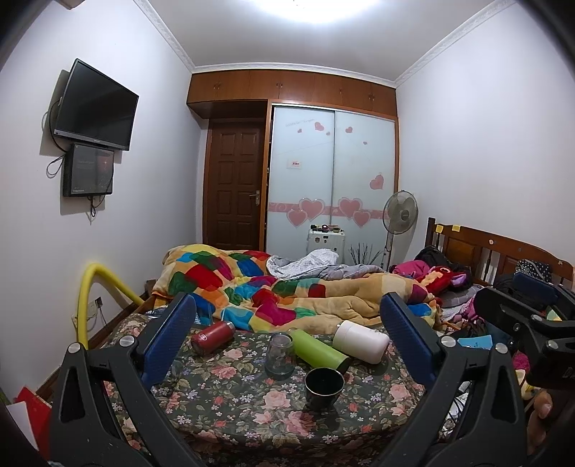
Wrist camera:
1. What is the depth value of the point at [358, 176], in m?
~2.382m.
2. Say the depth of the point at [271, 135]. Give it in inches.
~90.7in.
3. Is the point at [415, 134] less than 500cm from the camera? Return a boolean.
True
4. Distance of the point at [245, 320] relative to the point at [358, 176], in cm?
~209.9cm.
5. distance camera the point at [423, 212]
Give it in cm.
~185.1cm.
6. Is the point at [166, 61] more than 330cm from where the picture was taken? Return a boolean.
False
